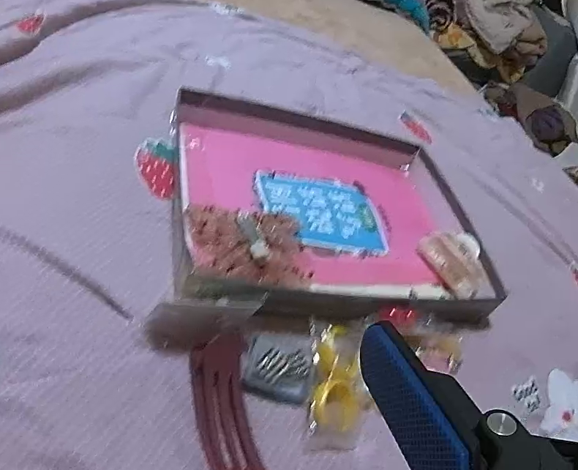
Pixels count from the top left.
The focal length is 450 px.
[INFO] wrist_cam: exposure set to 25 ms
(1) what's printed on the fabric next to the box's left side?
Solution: a red strawberry-like motif with green
(2) Give the depth of the bag seen at [333, 390] relative to the camera.
Solution: The distance between the lens and the bag seen at [333, 390] is 27.7 centimeters.
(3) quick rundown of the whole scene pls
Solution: An open box with a pink interior sits on pale lilac fabric, holding a few small items. More small things lie in front of it, including something yellow in clear plastic and a dark red strip. Part of the gripper shows at the lower right, and there's a pile of cloth in the top right corner.
(4) How far is the spot at [190, 143] beyond the brown sequin bow clip seen at [238, 244] as seen from the camera?
Solution: Measured from the camera, the spot at [190, 143] sits behind the brown sequin bow clip seen at [238, 244] by 10.3 centimeters.
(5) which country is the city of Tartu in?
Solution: Tartu is in Estonia.
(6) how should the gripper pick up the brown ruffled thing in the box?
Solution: gently, with a light pinch
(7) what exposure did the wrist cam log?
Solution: The wrist cam exposure was set to 25 ms.
